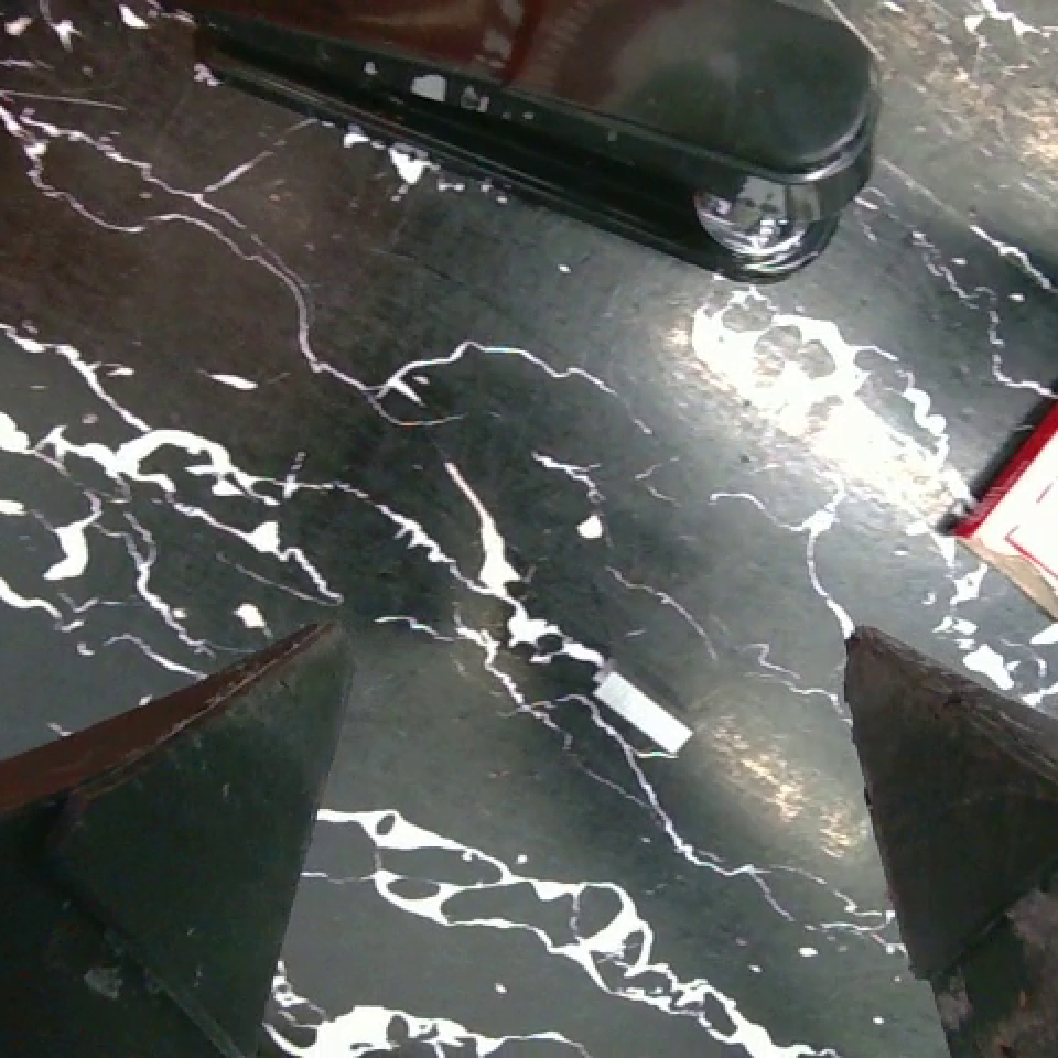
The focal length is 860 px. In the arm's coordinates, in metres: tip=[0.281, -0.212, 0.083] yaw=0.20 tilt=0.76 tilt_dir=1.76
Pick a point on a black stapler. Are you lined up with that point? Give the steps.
Black stapler: at (695, 126)
Spot straight below the gripper: (591, 582)
Gap right in the image ≈ 0.016 m
Gap up in the image ≈ 0.089 m
Image right, in the arm's axes = (cos(yaw), sin(yaw)) = (cos(0.20), sin(0.20)) = (0.980, 0.199)
Image up, in the arm's axes = (-sin(yaw), cos(yaw)) = (-0.199, 0.980)
Move = gap right · image right + gap up · image up = 0.016 · (0.980, 0.199) + 0.089 · (-0.199, 0.980) = (-0.002, 0.090) m
Target = tip + move = (0.281, -0.212) + (-0.002, 0.090) = (0.279, -0.122) m
Length of the move = √((-0.002)² + 0.090²) = 0.090 m
Lined up (within 0.02 m)? 0.090 ≥ 0.02, so no
